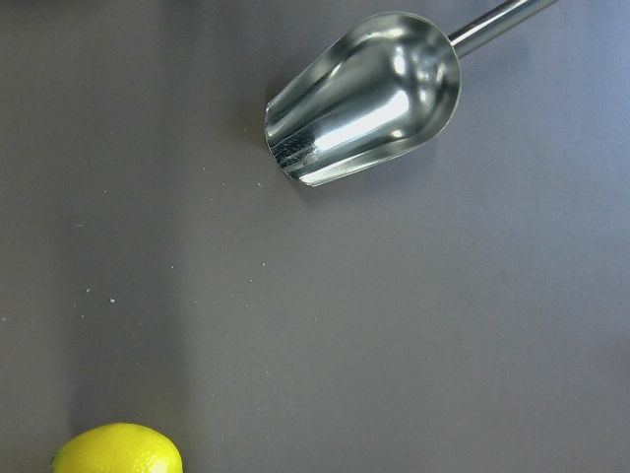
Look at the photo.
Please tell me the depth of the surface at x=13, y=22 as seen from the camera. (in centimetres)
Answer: 32.7 cm
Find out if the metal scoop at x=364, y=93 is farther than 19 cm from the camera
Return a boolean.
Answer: true
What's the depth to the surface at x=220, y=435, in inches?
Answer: 14.2 in
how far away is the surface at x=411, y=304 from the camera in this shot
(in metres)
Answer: 0.373 m
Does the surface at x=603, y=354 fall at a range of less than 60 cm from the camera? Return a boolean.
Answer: true
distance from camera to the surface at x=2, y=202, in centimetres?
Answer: 33.3 cm
